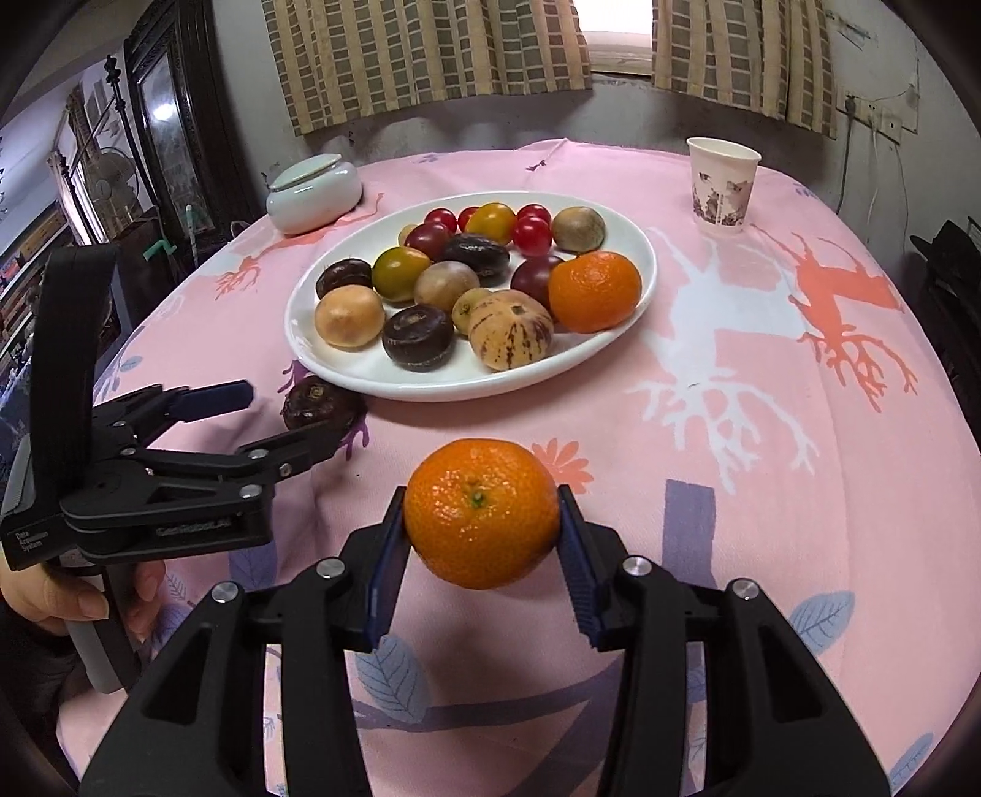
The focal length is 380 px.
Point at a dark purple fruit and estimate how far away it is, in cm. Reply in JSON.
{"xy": [417, 336], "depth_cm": 19.5}
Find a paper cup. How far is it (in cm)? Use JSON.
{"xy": [723, 167], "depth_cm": 22.7}
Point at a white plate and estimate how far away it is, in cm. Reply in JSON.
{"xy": [373, 361], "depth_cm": 22.0}
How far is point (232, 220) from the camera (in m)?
1.094
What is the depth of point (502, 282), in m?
0.258
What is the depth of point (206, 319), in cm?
32.3
